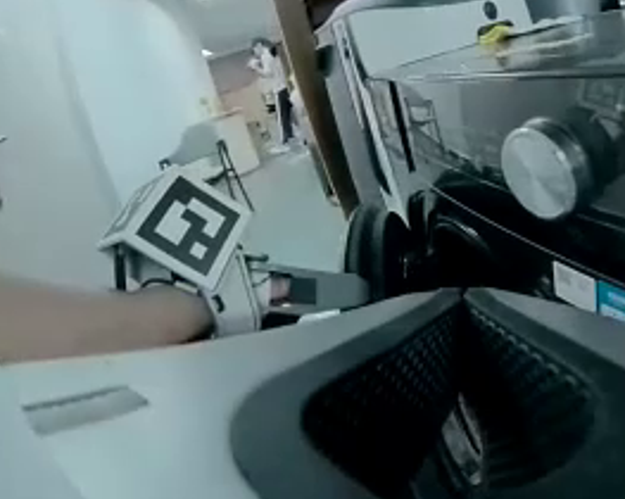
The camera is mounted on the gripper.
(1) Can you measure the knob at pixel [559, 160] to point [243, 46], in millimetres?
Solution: Around 4465 millimetres, point to point.
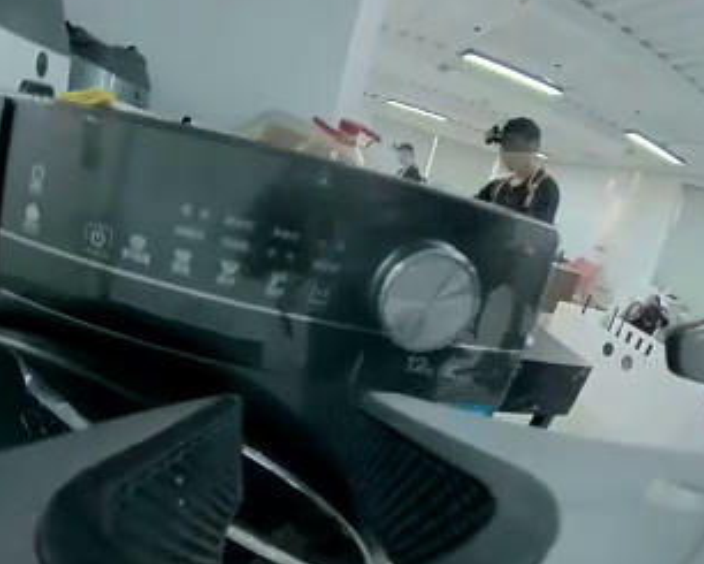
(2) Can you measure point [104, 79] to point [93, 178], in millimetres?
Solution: Around 1057 millimetres, point to point.
